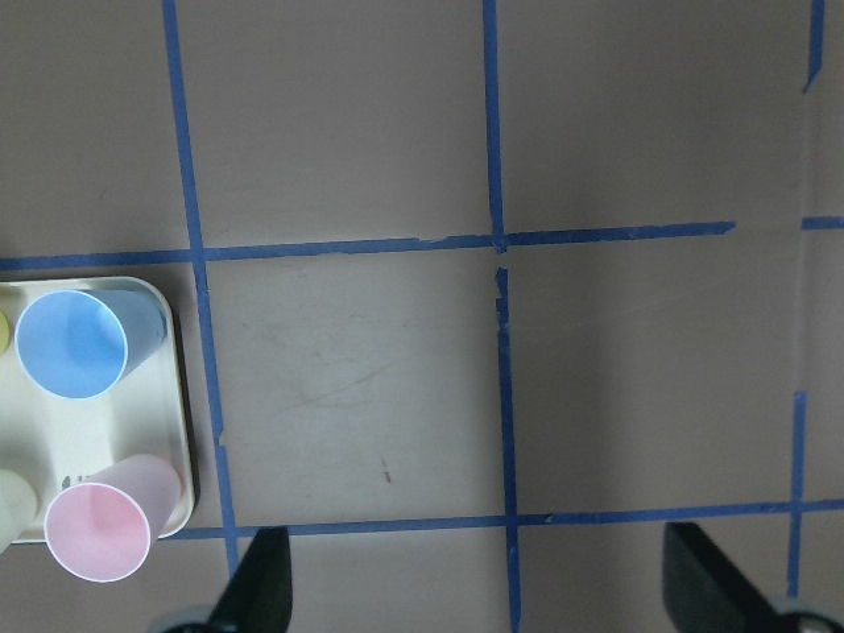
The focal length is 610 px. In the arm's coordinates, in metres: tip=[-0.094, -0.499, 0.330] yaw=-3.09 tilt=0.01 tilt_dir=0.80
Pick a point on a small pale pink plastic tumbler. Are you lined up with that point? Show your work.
Small pale pink plastic tumbler: pixel (103, 524)
Going straight down, the gripper lands at: (446, 341)
Gap right in the picture ≈ -0.269 m
Gap up in the picture ≈ -0.133 m
Picture right, in the arm's axes = (cos(yaw), sin(yaw)) = (cos(-3.09), sin(-3.09)) = (-0.999, -0.052)
Picture up, in the arm's axes = (-sin(yaw), cos(yaw)) = (0.052, -0.999)
Move = gap right · picture right + gap up · picture up = -0.269 · (-0.999, -0.052) + (-0.133) · (0.052, -0.999) = (0.262, 0.147) m
Target = tip + move = (-0.094, -0.499) + (0.262, 0.147) = (0.168, -0.352) m
Distance to move = √(0.262² + 0.147²) = 0.300 m
Lined up (within 0.02 m)? 0.300 ≥ 0.02, so no
